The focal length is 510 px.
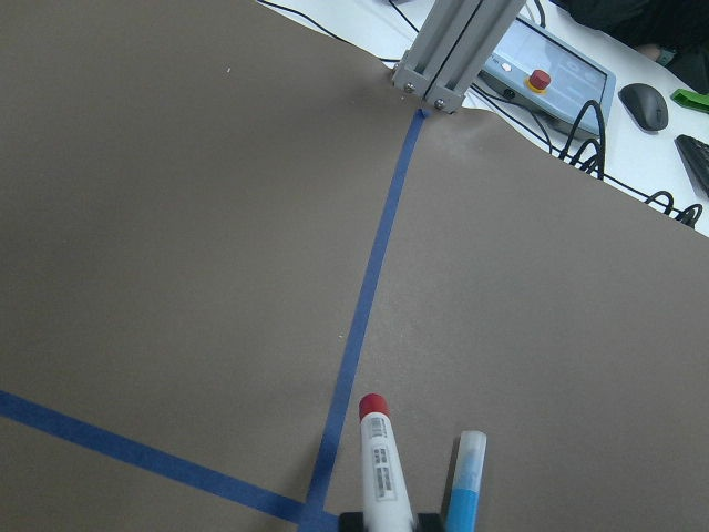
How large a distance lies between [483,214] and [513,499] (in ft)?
0.74

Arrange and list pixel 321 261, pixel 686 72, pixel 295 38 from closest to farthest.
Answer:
pixel 321 261, pixel 295 38, pixel 686 72

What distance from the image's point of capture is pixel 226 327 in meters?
0.30

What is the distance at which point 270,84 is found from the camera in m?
0.43

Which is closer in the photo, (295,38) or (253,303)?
(253,303)

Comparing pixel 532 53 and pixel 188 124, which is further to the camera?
pixel 532 53

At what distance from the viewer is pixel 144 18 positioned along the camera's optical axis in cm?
41.2

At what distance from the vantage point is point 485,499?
0.30 meters

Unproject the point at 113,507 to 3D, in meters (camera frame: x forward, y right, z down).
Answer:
(0.230, -0.108, 0.107)

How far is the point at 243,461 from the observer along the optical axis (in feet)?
0.85

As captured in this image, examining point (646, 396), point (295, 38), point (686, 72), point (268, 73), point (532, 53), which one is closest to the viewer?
point (646, 396)

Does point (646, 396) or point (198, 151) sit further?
point (646, 396)

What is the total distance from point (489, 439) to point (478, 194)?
8.49 inches

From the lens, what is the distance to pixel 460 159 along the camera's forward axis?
467 millimetres

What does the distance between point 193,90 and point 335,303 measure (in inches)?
7.86

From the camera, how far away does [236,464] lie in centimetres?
25.8

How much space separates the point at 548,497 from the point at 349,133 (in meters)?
0.30

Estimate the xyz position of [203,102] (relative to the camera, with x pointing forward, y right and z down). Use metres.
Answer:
(0.386, -0.114, -0.124)

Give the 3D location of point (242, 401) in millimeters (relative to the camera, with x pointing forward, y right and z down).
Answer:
(276, -60, 72)

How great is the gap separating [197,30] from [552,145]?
0.49 meters

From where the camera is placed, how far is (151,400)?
26.0cm

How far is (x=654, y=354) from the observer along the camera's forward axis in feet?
1.39

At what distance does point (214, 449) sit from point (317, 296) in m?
0.11
